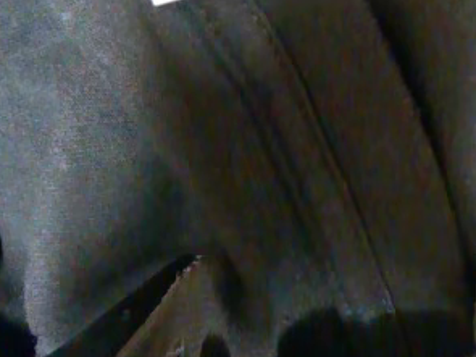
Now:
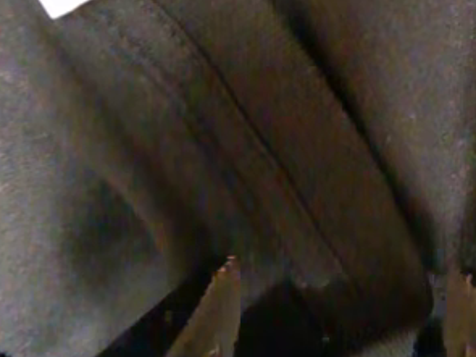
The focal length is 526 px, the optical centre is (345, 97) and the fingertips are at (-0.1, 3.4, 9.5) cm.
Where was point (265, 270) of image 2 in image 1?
[311, 290]
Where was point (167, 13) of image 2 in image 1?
[268, 20]
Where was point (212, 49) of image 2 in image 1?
[305, 63]
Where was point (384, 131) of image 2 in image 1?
[466, 174]
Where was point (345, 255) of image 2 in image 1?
[396, 288]
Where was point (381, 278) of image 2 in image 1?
[428, 315]
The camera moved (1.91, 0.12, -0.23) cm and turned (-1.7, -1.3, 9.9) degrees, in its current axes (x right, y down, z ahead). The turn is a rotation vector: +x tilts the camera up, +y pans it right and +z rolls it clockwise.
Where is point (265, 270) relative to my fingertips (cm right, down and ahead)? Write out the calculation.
Same point in image 1: (311, 290)
Lens distortion: small
Corrected for the turn = (311, 290) rotated by (1.7, 1.3, -9.9) degrees = (355, 274)
Shift in x = 355 − 265 = 90 px
Pixels from centre = 355 − 345 = 10 px
Depth = (focal length × move right − pixels from centre × move ahead) / shift = (526 × 1.91 − 10 × (-0.23)) / 90 = (1004.66 − (-2.3)) / 90 = 1006.96 / 90 = 11.2 cm
Right of the camera = (x − centre x) × depth / focal length = (265 − 345) × 11.2 / 526 = -1.7 cm
Down from the camera = (y − centre y) × depth / focal length = (270 − 97) × 11.2 / 526 = 3.7 cm
From the fingertips = (right, down, depth) − fingertips = (-1.7, 3.7, 11.2) − (-0.1, 3.4, 9.5) = (-1.6, 0.3, 1.7) cm
Between the fingers? maybe
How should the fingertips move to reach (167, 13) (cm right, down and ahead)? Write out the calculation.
Same point in image 1: (268, 20)
Lens distortion: small
Corrected for the turn = (268, 20) rotated by (1.7, 1.3, -9.9) degrees = (266, 18)
Shift in x = 266 − 167 = 99 px
Pixels from centre = 266 − 345 = -79 px
Depth = (focal length × move right − pixels from centre × move ahead) / shift = (526 × 1.91 − (-79) × (-0.23)) / 99 = (1004.66 − 18.17) / 99 = 986.49 / 99 = 10.0 cm
Right of the camera = (x − centre x) × depth / focal length = (167 − 345) × 10.0 / 526 = -3.4 cm
Down from the camera = (y − centre y) × depth / focal length = (13 − 97) × 10.0 / 526 = -1.6 cm
From the fingertips = (right, down, depth) − fingertips = (-3.4, -1.6, 10.0) − (-0.1, 3.4, 9.5) = (-3.3, -5.0, 0.5) cm
Between the fingers? no
